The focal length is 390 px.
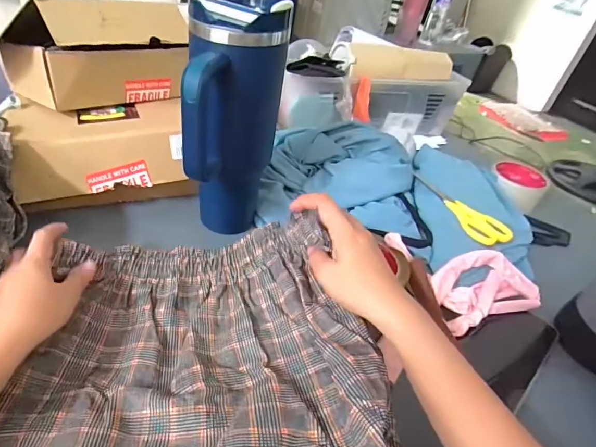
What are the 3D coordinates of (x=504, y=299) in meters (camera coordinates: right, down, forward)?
(0.229, 0.087, 0.471)

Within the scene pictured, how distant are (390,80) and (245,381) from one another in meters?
0.59

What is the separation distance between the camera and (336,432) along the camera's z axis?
26.9 cm

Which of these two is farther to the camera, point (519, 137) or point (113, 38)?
point (519, 137)

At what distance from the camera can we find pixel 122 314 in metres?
0.35

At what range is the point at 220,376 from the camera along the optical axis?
0.31 m

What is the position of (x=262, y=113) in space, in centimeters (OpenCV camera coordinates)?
(-4.1, -11.9, 42.4)

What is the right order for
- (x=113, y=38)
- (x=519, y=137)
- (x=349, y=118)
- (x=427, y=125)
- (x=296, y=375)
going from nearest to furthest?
(x=296, y=375) < (x=113, y=38) < (x=349, y=118) < (x=427, y=125) < (x=519, y=137)

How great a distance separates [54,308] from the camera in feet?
0.95

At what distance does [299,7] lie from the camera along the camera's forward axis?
49.16 inches

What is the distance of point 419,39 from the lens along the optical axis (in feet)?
4.75

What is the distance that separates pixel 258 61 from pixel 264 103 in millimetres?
47

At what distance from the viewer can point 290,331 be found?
1.140 ft

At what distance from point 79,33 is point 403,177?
17.97 inches

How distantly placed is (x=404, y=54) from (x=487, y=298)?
0.47 m

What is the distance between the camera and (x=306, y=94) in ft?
2.17

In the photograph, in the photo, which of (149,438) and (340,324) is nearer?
(149,438)

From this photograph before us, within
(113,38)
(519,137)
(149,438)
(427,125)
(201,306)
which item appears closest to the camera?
(149,438)

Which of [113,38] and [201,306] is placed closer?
[201,306]

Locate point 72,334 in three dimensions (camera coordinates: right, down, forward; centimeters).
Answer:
(-20.1, 9.9, 31.7)

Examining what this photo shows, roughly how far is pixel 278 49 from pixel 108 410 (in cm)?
35.4

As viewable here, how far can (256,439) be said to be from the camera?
248 millimetres

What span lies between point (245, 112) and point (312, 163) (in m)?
0.19
